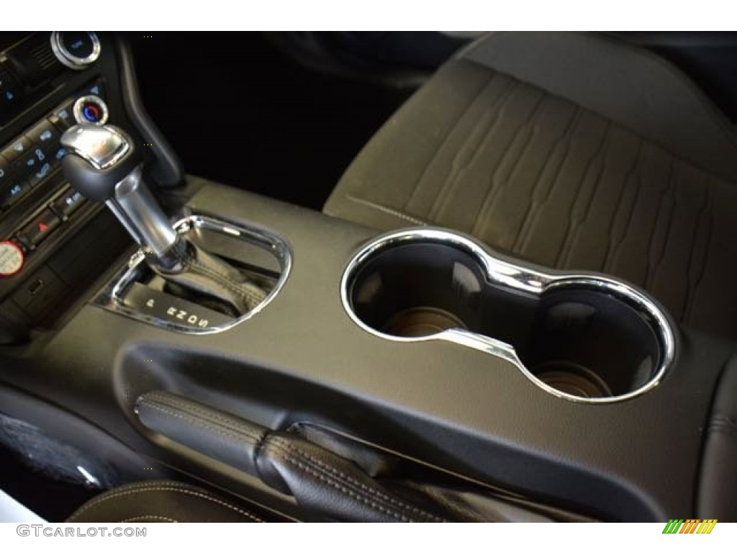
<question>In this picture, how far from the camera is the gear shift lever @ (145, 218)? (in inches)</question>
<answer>24 inches</answer>
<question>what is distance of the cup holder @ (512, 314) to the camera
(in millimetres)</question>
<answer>621 millimetres</answer>
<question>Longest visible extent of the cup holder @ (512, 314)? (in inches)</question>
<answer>8 inches</answer>
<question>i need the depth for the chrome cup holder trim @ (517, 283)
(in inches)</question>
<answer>24 inches</answer>
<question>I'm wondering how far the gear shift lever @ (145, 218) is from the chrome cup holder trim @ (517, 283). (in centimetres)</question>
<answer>23 centimetres</answer>
